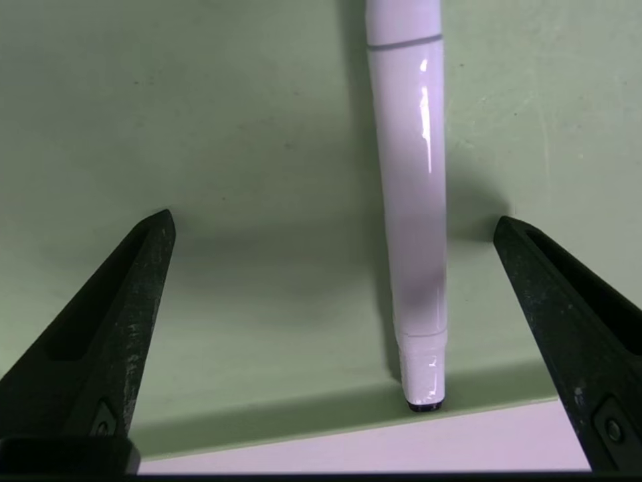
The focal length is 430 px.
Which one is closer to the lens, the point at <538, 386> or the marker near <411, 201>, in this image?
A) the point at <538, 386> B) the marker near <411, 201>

B

